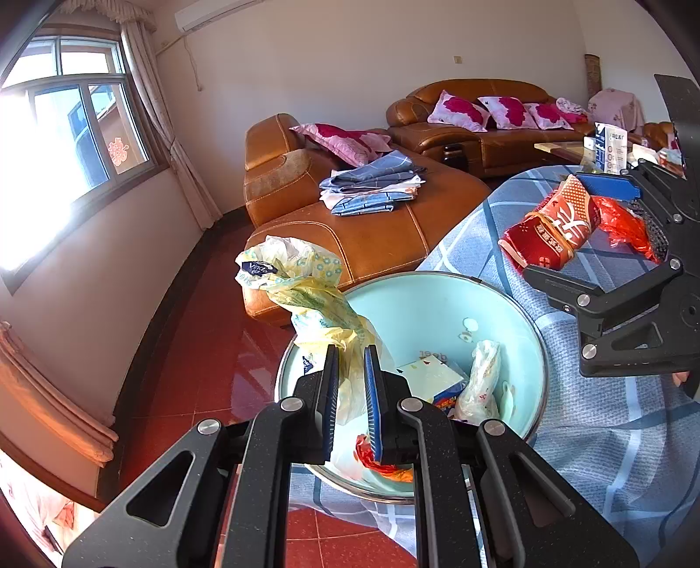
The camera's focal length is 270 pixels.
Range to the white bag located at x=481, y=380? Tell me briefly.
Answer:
It's roughly 233 millimetres from the lens.
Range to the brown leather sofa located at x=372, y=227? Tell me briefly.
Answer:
It's roughly 860 millimetres from the lens.
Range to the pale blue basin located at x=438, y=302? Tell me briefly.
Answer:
It's roughly 281 millimetres from the lens.
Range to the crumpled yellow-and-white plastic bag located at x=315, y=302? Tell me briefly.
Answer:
It's roughly 152 millimetres from the lens.
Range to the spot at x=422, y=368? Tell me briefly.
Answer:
It's roughly 312 millimetres from the lens.
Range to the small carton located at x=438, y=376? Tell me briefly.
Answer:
It's roughly 290 millimetres from the lens.
